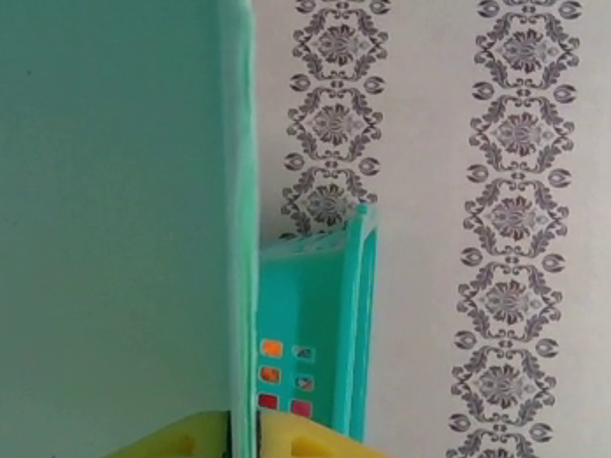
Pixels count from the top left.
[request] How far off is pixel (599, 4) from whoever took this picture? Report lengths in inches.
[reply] 19.4
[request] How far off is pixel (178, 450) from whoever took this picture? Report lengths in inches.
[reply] 3.2
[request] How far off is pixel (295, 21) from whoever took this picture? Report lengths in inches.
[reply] 20.3
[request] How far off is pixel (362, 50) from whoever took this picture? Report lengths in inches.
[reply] 20.2
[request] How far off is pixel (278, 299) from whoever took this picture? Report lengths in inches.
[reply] 10.8
